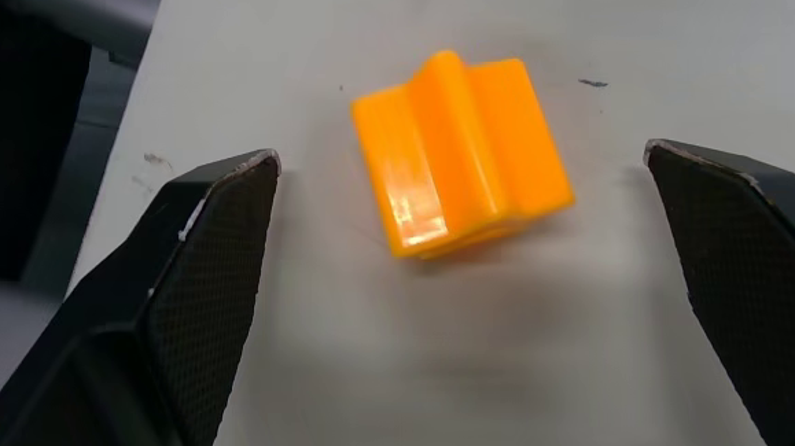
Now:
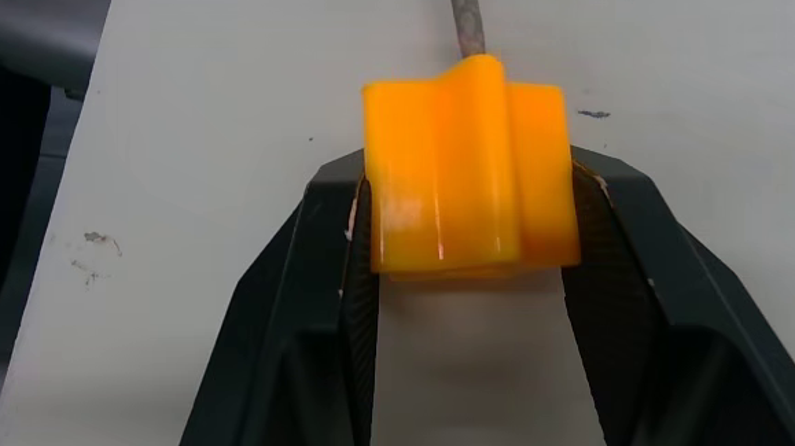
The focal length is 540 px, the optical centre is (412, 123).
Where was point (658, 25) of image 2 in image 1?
[659, 9]
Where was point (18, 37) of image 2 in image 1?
[73, 0]
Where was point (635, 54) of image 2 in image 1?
[635, 33]
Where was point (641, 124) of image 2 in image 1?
[635, 94]
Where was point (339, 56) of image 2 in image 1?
[371, 20]
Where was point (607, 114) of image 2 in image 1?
[605, 84]
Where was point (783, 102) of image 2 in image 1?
[767, 84]
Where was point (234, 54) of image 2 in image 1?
[278, 12]
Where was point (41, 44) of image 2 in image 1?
[93, 8]
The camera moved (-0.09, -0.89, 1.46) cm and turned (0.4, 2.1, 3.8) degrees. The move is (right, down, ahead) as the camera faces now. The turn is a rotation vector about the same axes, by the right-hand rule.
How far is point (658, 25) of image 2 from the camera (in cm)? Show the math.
Match in image 1: (659, 9)
Lens distortion: small
Without the rotation = (659, 9) rotated by (-0.4, -2.1, -3.8) degrees = (627, -1)
Disparity in x = 627 - 658 = -31 px
Pixels from centre = 627 - 412 = 215 px
Depth = (focal length * move right - pixels from centre * move ahead) / disparity = (540 * (-0.09) - 215 * 1.46) / (-31) = (-48.6 - 313.9) / (-31) = -362.5 / (-31) = 11.7 cm
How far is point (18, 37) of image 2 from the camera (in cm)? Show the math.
Match in image 1: (73, 0)
Lens distortion: small
Without the rotation = (73, 0) rotated by (-0.4, -2.1, -3.8) degrees = (38, 25)
Disparity in x = 38 - 18 = 20 px
Pixels from centre = 38 - 412 = -374 px
Depth = (focal length * move right - pixels from centre * move ahead) / disparity = (540 * (-0.09) - (-374) * 1.46) / 20 = (-48.6 - (-546.04)) / 20 = 497.44 / 20 = 24.9 cm
